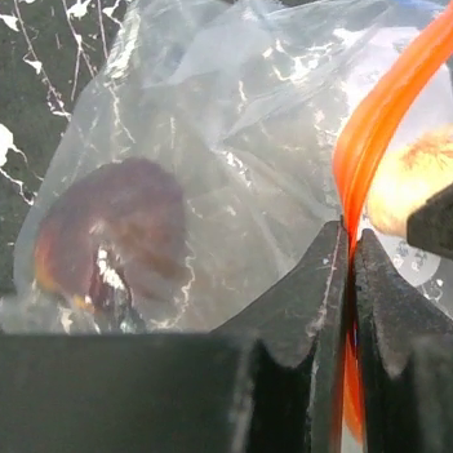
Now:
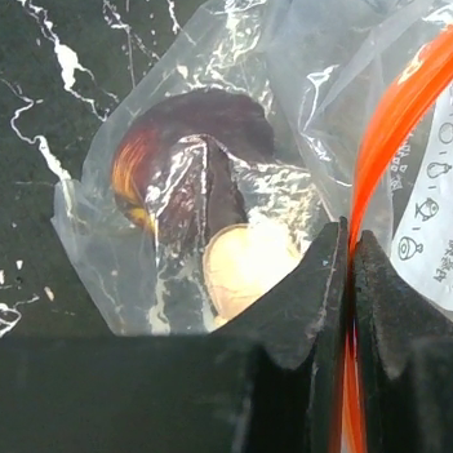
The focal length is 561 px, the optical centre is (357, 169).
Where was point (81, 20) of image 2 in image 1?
[23, 102]
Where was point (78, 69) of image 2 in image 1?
[11, 149]
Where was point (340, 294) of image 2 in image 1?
on the gripper
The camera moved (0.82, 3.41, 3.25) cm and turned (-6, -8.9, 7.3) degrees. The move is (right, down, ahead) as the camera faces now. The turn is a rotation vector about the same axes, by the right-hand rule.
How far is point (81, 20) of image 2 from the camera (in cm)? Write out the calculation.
In image 1: (23, 102)
Lens distortion: too large to triangulate
Estimated depth ~ 33.2 cm
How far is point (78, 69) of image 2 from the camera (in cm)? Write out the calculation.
In image 1: (11, 149)
Lens distortion: too large to triangulate
Estimated depth ~ 32.8 cm
